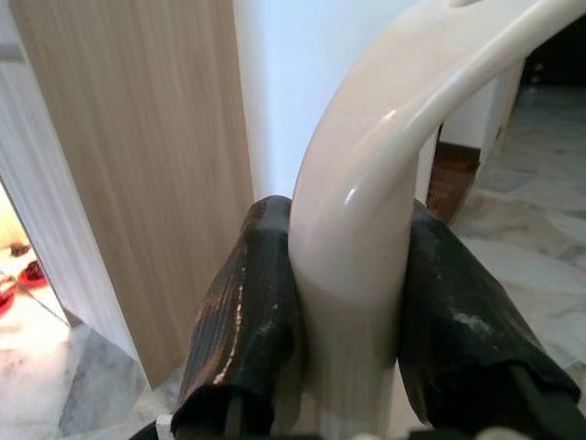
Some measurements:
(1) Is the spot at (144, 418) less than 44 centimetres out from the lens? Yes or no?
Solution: No
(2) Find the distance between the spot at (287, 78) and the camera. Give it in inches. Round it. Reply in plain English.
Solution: The camera is separated from the spot at (287, 78) by 32 inches.
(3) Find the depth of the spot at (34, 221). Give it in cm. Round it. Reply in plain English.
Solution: Measured from the camera, the spot at (34, 221) is 87 centimetres away.
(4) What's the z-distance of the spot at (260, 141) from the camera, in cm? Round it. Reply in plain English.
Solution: The camera sees the spot at (260, 141) at a depth of 94 centimetres.
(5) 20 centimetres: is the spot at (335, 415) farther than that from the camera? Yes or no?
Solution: No
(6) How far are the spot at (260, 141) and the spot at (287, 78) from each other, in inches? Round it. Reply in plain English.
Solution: The straight-line distance between the spot at (260, 141) and the spot at (287, 78) is 7 inches.
